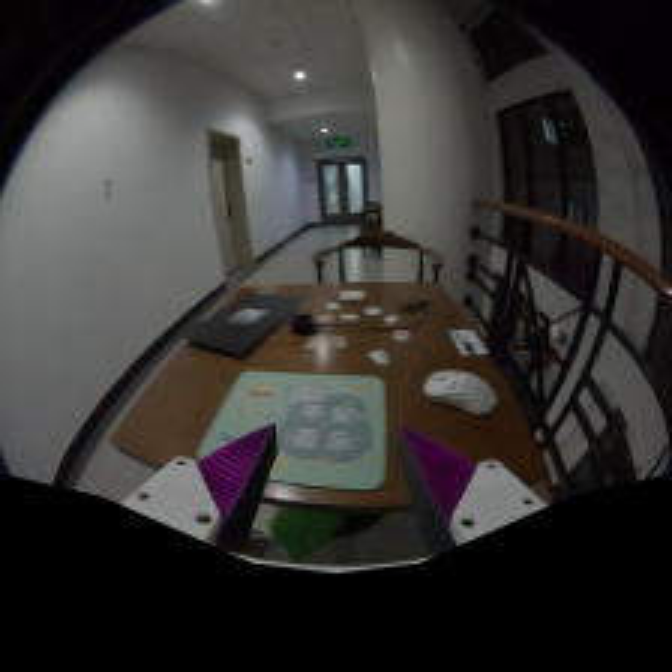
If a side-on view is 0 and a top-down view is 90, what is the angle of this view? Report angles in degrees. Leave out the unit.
31
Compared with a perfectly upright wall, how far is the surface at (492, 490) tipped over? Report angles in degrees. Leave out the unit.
62
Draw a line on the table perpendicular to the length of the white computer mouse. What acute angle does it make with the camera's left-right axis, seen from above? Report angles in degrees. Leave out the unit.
57
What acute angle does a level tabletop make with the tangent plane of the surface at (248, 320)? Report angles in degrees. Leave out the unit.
1
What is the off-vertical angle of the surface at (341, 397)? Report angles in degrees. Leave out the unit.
90
